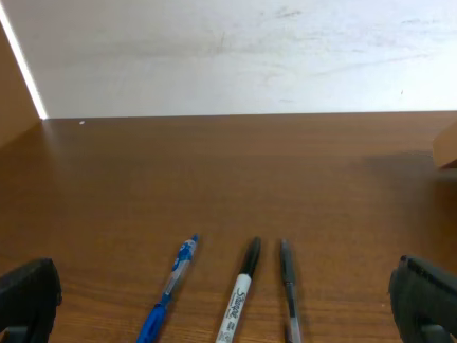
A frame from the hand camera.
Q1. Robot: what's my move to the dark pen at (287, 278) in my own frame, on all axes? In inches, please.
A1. 2 inches to the right, 6 inches down, 6 inches forward

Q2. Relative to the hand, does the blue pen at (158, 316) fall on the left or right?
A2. left

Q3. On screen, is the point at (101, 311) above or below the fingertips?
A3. below

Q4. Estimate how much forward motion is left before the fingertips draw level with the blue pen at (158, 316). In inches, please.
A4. 5 inches

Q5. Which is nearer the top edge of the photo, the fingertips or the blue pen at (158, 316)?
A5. the fingertips

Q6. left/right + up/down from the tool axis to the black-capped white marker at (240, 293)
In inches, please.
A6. 0 inches to the right, 6 inches down

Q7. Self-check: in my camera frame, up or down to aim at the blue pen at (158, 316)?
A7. down

